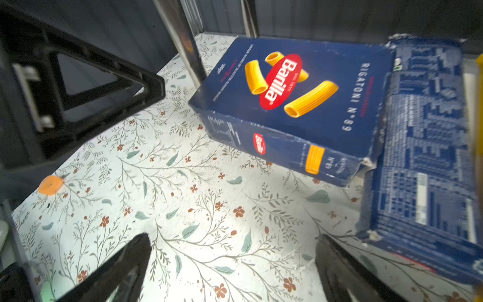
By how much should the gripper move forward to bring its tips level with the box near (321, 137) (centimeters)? 8.4 cm.
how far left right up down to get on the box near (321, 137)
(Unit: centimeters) Right by 8.0 cm, up by 2.6 cm.
